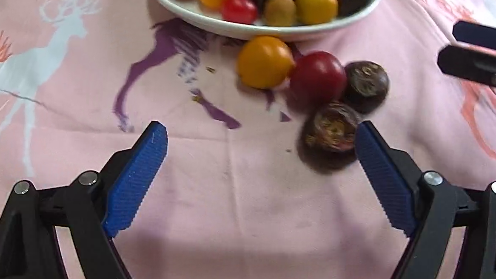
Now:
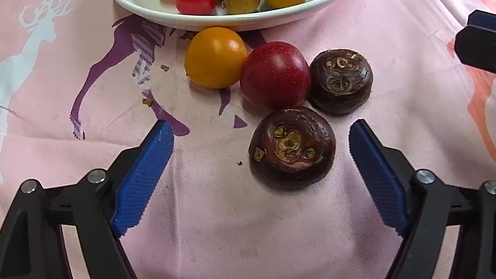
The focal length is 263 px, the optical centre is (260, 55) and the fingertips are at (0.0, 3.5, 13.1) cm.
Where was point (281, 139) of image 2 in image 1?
[328, 127]
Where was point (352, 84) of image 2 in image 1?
[377, 87]
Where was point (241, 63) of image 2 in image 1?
[289, 67]
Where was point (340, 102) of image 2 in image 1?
[366, 102]
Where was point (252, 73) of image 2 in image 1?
[300, 75]
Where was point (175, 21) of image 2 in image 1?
[224, 28]
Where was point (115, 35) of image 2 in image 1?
[156, 38]
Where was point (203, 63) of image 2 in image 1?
[257, 66]
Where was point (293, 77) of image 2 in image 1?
[334, 80]
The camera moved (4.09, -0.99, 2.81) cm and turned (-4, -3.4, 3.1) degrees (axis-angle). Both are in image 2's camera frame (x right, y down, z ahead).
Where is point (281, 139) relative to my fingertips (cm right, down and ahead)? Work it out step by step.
Match in image 1: (328, 127)
Lens distortion: small
Without the rotation = (328, 127) rotated by (4, 3.4, -3.1) degrees = (347, 105)
Disparity in x = 347 - 281 = 66 px
Pixels from centre = 347 - 260 = 87 px
Depth = (focal length * move right - pixels from centre * move ahead) / disparity = (263 * 4.09 - 87 * 2.81) / 66 = (1075.67 - 244.47) / 66 = 831.2 / 66 = 12.6 cm
Right of the camera ~ 1.1 cm
Down from the camera ~ 4.2 cm
Offset = (right, down, depth) - fingertips = (1.1, 4.2, 12.6) - (0.0, 3.5, 13.1) = (1.1, 0.7, -0.5) cm
Is that point where the fingertips would close? yes
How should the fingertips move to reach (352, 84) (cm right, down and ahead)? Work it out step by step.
Match in image 1: (377, 87)
Lens distortion: too large to triangulate
Depth by eye ~ 13.8 cm
Right of the camera ~ 5.1 cm
Down from the camera ~ 1.6 cm
Offset = (right, down, depth) - fingertips = (5.1, 1.6, 13.8) - (0.0, 3.5, 13.1) = (5.1, -1.9, 0.7) cm
Is that point where the fingertips would close? no
